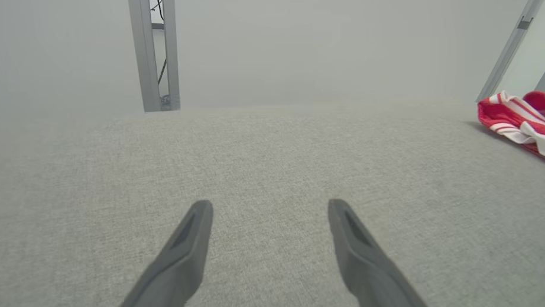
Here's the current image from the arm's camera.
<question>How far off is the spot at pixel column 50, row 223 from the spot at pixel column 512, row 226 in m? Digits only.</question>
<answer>0.303</answer>
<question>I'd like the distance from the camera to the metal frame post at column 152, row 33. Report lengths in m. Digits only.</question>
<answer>0.540</answer>
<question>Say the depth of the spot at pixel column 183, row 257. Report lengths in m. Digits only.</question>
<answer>0.072</answer>
